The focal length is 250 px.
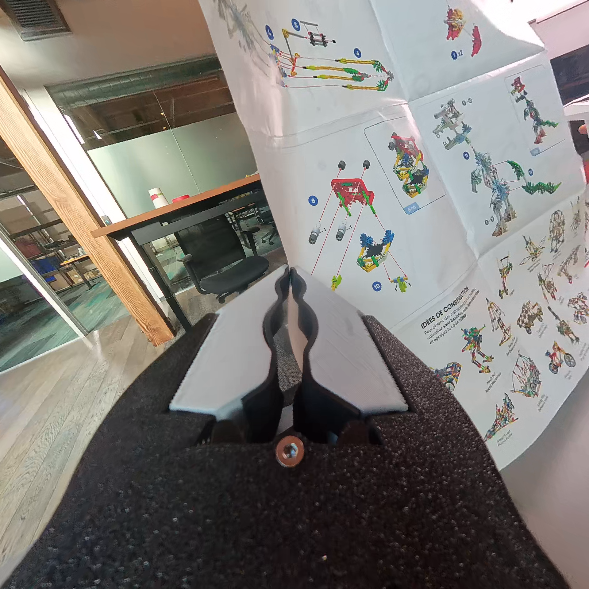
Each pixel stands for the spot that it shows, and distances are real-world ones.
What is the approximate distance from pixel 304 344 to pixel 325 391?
74mm

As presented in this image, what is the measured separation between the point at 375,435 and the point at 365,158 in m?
0.165

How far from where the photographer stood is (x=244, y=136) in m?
3.243

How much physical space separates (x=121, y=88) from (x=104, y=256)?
2234 mm

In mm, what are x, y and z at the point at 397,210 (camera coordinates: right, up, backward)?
(71, 58, -171)

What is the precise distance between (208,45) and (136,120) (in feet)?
4.072

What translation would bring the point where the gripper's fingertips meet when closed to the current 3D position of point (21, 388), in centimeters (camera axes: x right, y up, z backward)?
(-260.0, -90.9, -219.9)

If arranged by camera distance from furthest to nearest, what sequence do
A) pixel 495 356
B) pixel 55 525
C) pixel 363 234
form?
pixel 495 356
pixel 363 234
pixel 55 525

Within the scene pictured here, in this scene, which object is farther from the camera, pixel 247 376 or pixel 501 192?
pixel 501 192

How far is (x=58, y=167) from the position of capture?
1.625 metres

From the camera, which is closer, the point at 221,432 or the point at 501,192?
the point at 221,432

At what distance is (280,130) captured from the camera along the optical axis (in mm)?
144

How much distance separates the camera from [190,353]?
80mm

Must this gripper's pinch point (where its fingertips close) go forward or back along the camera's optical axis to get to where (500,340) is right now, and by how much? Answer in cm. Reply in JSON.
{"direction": "forward", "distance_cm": 4.7}

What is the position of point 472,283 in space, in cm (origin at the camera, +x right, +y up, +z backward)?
(14.0, 0.8, -19.4)

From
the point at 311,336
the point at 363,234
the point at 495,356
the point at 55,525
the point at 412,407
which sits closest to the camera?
the point at 55,525

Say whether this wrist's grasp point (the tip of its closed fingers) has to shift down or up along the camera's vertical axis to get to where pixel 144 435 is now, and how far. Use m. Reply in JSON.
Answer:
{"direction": "down", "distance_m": 0.048}

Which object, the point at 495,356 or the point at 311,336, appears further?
the point at 495,356

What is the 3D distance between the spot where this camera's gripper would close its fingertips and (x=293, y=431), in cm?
25.2

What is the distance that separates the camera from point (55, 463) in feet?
4.494

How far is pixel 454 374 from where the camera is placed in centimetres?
17.8

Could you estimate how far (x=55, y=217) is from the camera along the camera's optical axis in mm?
4601

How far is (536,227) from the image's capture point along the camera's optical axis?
0.748 ft

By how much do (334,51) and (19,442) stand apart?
262.6 centimetres

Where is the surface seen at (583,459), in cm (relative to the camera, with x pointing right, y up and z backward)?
(25.4, -14.5, -21.7)

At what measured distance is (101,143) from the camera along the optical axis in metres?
2.783

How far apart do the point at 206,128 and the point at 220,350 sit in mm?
3771
